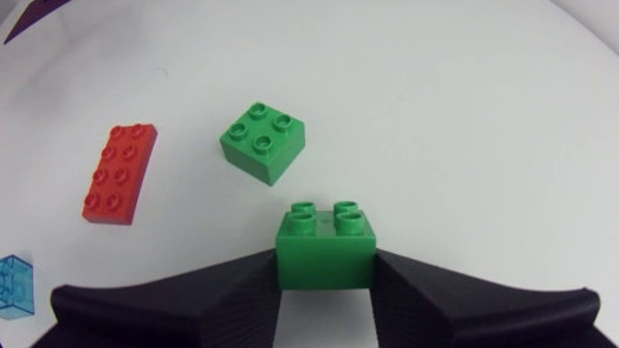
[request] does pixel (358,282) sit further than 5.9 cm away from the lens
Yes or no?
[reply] Yes.
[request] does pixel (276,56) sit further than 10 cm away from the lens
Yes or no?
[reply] Yes.
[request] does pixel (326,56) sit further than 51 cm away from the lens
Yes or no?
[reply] No.
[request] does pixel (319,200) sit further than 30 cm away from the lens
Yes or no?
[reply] No.
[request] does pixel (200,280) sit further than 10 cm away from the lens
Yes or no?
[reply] No.
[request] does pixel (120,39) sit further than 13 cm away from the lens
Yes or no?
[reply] Yes.
